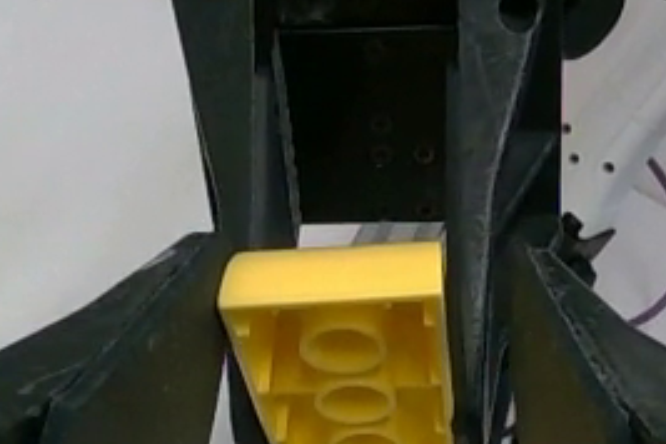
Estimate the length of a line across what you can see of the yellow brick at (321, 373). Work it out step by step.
Physical size ≈ 3.0 cm
Endpoints: (247, 378), (446, 366)
Size in the image = √((446 − 247)² + (378 − 366)²) = 199 px
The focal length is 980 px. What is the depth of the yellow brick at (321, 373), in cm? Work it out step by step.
Distance = focal length × physical size / size in the image = 980 × 3.0 / 199 = 14.8 cm
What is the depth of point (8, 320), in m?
0.572
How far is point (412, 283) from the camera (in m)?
0.137
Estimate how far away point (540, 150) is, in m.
0.204
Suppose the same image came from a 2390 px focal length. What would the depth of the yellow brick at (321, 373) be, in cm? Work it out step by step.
Distance = focal length × physical size / size in the image = 2390 × 3.0 / 199 = 36.0 cm
